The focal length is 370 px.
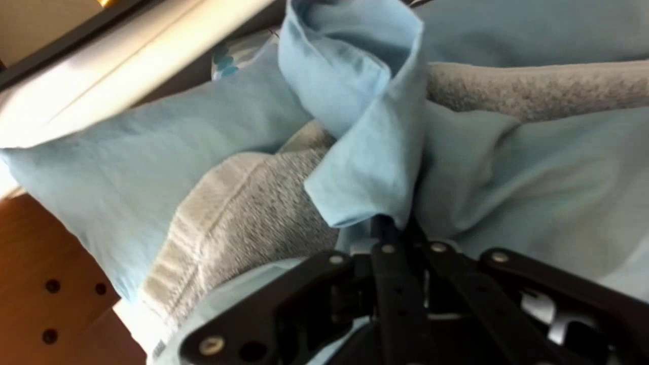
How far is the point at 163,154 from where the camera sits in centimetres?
21.1

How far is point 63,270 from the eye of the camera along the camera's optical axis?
1.128 feet

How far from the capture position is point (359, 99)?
0.519 feet

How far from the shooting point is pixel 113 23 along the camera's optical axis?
22.1cm

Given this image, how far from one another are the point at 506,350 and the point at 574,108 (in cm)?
16.9

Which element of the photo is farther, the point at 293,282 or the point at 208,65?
the point at 208,65

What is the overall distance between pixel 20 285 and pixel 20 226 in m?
0.049

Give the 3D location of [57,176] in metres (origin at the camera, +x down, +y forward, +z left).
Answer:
(-0.005, 0.213, 0.154)

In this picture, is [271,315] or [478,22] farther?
[478,22]

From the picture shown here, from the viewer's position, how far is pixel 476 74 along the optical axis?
0.194 metres

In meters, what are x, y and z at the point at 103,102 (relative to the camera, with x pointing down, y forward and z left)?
(-0.060, 0.271, 0.163)

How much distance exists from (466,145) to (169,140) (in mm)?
158

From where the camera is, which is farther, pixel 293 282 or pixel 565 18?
pixel 565 18

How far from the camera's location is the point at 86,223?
0.216 m

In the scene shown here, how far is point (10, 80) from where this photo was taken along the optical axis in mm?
202

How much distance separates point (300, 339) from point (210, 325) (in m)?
0.026

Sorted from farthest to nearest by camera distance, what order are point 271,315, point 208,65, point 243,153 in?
point 208,65
point 243,153
point 271,315

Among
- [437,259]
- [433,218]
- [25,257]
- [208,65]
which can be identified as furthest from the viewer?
[25,257]

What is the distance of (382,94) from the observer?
0.145 m

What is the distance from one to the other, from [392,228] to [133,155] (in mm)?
155

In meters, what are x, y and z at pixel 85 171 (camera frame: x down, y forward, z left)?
(-0.008, 0.212, 0.138)

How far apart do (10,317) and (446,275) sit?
36.9cm

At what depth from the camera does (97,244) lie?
216 mm
